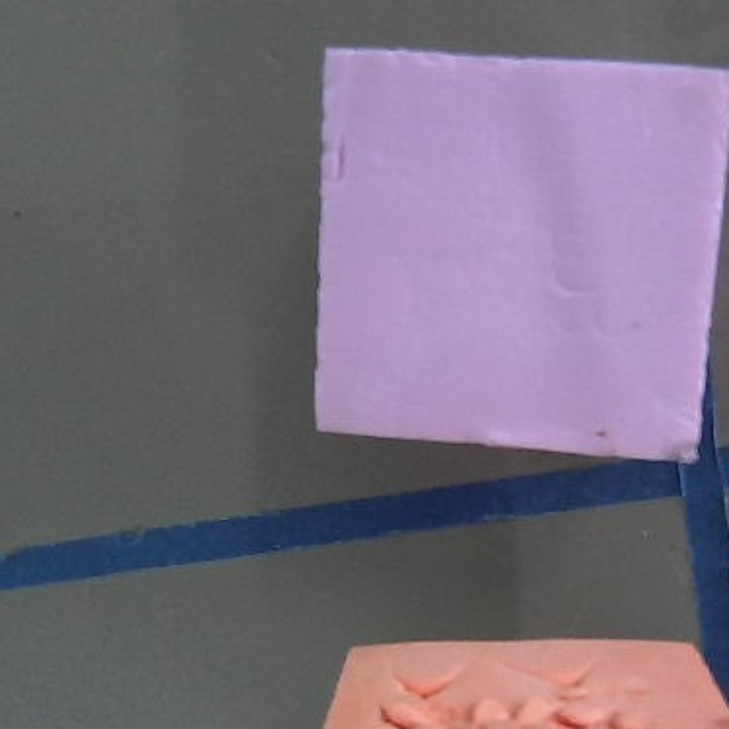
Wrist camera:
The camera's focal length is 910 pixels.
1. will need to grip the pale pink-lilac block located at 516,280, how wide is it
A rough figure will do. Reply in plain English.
A grasp on the pale pink-lilac block located at 516,280 requires a jaw opening of about 6 centimeters.
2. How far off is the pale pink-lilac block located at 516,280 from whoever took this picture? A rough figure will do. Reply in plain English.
Seen from the camera, the pale pink-lilac block located at 516,280 lies at a depth of 14 centimeters.
